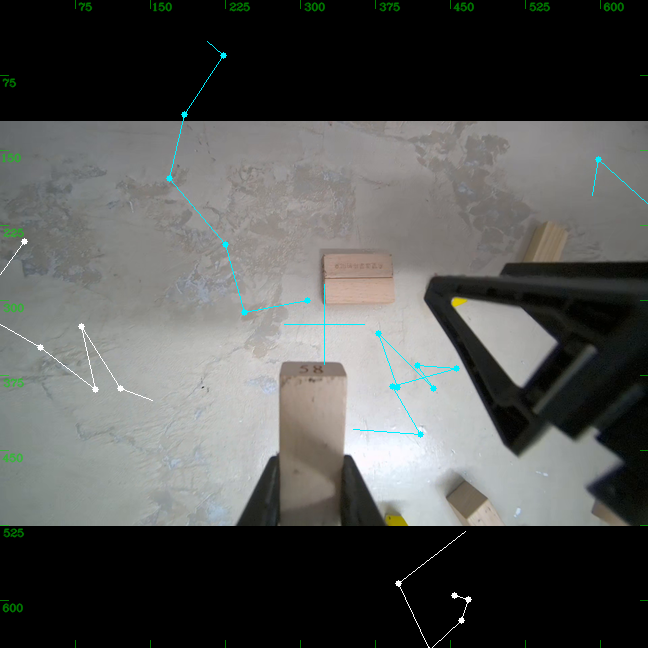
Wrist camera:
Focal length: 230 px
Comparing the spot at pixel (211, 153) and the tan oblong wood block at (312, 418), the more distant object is the spot at pixel (211, 153).
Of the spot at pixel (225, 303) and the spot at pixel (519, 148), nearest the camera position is the spot at pixel (225, 303).
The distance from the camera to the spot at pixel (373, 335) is 25 cm.
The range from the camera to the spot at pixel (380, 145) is 27 cm.
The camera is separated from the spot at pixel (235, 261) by 24 cm.
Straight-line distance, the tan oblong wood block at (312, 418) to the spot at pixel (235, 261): 20 cm.
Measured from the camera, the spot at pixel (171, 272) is 24 cm away.
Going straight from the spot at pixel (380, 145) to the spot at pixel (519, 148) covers 18 cm.
